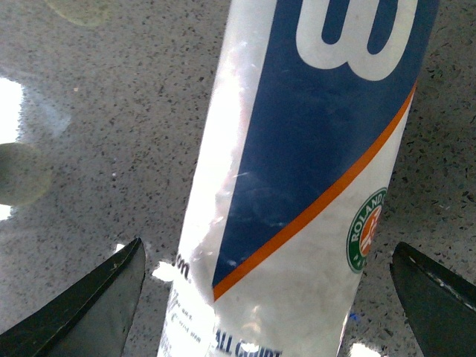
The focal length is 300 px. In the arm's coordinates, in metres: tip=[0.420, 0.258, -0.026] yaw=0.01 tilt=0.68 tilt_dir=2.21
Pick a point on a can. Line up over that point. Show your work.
Can: at (316, 79)
Where the gripper would land: (261, 248)
Offset right in the image ≈ 0.021 m
Offset up in the image ≈ 0.049 m
Image right, in the arm's axes = (cos(yaw), sin(yaw)) = (cos(0.01), sin(0.01)) = (1.000, 0.010)
Image up, in the arm's axes = (-sin(yaw), cos(yaw)) = (-0.010, 1.000)
Move = offset right · image right + offset up · image up = 0.021 · (1.000, 0.010) + 0.049 · (-0.010, 1.000) = (0.021, 0.049) m
Goal = tip + move = (0.420, 0.258) + (0.021, 0.049) = (0.441, 0.307) m
Length of the move = √(0.021² + 0.049²) = 0.053 m
Already lined up (within 0.02 m)? 0.053 ≥ 0.02, so no
